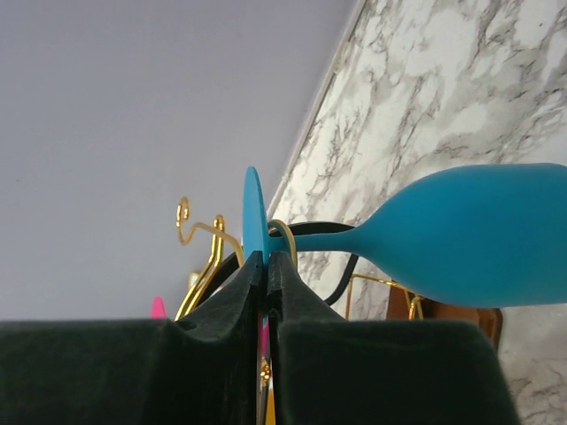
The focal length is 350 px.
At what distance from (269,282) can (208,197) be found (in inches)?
26.95

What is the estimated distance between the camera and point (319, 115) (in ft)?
2.072

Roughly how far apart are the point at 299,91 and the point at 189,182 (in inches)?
11.37

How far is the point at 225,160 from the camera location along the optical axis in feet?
2.325

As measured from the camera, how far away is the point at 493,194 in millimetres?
161

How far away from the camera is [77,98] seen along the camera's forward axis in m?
0.537

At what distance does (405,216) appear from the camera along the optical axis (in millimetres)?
164

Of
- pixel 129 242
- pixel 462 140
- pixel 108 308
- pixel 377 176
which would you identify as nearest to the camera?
pixel 462 140

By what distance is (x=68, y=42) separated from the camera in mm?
478

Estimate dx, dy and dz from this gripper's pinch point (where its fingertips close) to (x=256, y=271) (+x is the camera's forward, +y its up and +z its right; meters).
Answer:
(-0.034, -0.001, -0.003)

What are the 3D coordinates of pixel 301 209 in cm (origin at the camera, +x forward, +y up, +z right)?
(68.1, 0.9, 3.2)

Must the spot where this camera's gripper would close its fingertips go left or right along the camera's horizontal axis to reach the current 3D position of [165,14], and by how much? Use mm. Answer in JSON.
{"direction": "left", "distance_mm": 163}

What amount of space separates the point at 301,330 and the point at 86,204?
2.513 ft

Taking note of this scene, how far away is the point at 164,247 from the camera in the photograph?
0.845 m

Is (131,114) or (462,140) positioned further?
(131,114)

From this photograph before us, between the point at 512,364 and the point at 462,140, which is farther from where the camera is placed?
the point at 462,140

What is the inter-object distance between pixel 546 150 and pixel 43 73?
2.045 ft

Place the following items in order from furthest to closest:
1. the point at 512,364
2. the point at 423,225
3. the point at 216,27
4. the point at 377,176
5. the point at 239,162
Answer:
the point at 239,162
the point at 216,27
the point at 377,176
the point at 512,364
the point at 423,225

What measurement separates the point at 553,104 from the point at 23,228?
0.850 metres

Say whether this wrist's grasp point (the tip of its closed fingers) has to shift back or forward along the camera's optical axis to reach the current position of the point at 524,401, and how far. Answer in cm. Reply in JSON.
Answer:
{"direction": "forward", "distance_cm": 14.7}

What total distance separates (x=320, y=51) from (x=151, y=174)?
389mm

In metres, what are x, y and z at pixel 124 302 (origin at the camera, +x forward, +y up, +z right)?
(0.959, -0.244, -0.445)

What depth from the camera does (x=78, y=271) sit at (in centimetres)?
81.8

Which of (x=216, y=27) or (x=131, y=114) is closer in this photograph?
(x=216, y=27)

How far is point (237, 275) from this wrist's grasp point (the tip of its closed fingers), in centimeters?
3.8

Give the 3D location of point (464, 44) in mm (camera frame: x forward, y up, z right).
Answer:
(362, 178, 188)

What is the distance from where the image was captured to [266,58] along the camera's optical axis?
57.7 cm
